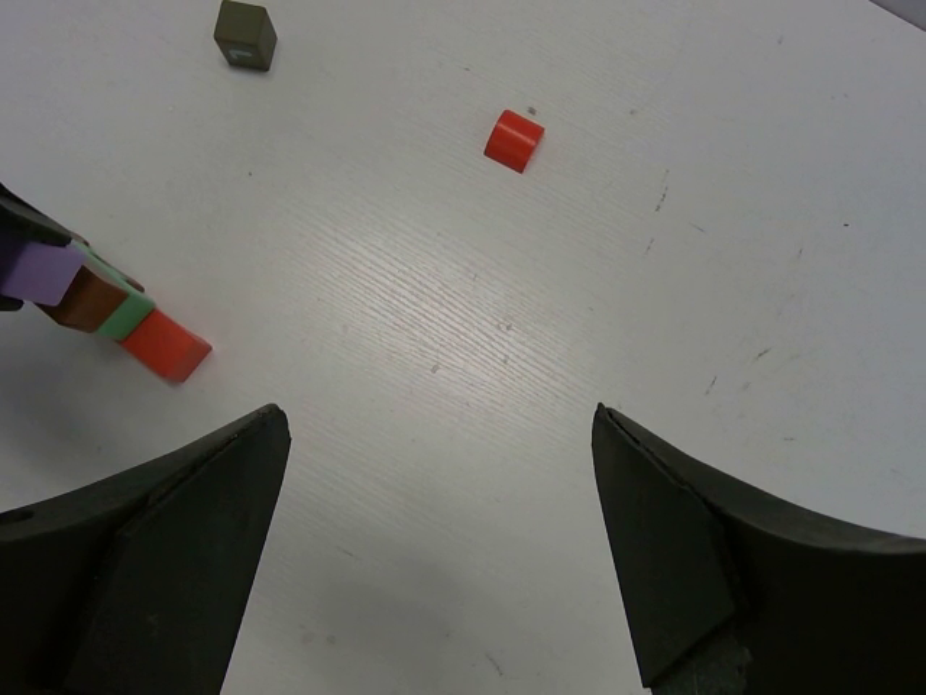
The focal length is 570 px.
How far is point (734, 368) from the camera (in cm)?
38.7
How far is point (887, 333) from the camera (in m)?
0.40
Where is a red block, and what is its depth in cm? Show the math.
Position in the image: (159, 343)
Opposite edges: (140, 324), (195, 369)
Apparent size = √((195 - 140)² + (369 - 324)²) = 71 px
Actual size ≈ 4.1 cm
Distance = focal length · actual size / apparent size = 570 · 4.1 / 71 = 32.9 cm
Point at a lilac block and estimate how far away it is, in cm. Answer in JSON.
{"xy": [36, 271], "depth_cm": 25.5}
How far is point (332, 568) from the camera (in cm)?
35.5
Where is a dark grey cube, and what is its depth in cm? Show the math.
Position in the image: (246, 36)
Opposite edges: (216, 30), (276, 41)
Apparent size = √((276 - 216)² + (41 - 30)²) = 61 px
Actual size ≈ 3.8 cm
Distance = focal length · actual size / apparent size = 570 · 3.8 / 61 = 35.5 cm
